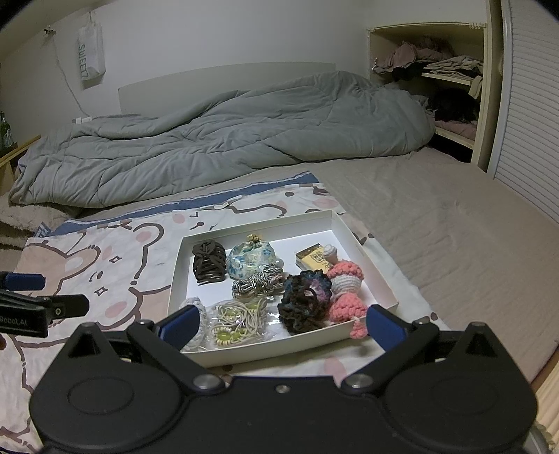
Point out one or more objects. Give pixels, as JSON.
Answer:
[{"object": "white tray", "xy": [366, 268]}]

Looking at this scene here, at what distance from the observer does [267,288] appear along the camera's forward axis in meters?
0.385

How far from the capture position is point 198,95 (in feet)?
3.537

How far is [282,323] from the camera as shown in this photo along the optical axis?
358 millimetres

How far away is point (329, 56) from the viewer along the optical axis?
1144mm

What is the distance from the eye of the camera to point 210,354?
288 mm

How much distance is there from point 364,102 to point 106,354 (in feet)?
3.970

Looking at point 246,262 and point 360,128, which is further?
point 360,128

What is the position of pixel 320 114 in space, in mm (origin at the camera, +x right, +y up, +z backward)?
(144, 536, -984)

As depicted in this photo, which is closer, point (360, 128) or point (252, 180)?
point (252, 180)

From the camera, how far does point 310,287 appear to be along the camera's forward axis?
0.346 meters

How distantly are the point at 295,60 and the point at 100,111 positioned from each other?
105.8cm

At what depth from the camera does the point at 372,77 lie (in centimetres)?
124.3

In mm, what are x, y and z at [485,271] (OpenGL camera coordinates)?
(412, -59, -420)

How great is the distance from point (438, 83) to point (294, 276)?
144.5cm

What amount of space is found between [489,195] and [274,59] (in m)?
1.157

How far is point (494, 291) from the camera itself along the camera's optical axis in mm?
375

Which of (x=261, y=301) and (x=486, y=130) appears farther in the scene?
(x=486, y=130)
